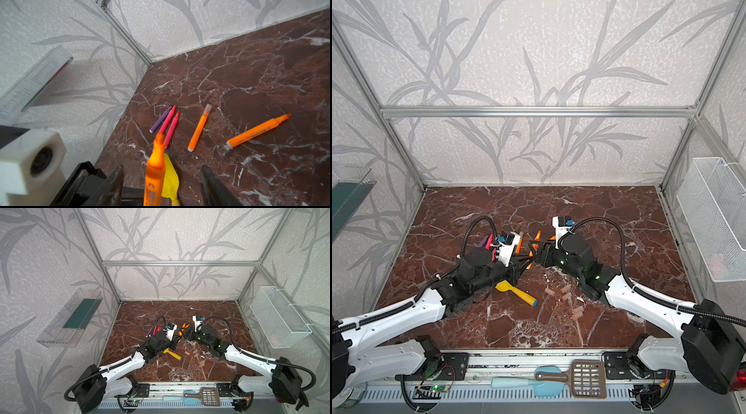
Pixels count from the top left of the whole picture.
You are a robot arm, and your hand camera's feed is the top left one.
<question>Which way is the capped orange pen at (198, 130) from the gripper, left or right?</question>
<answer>right</answer>
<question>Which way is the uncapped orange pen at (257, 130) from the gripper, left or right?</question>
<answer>right</answer>
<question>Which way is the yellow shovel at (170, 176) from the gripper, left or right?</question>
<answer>right</answer>
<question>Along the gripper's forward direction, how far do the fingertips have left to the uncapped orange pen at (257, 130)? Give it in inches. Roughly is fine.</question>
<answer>around 5 in</answer>
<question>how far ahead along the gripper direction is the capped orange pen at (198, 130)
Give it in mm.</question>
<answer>around 185 mm</answer>
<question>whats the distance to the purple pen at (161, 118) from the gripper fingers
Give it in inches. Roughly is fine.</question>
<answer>around 13 in</answer>
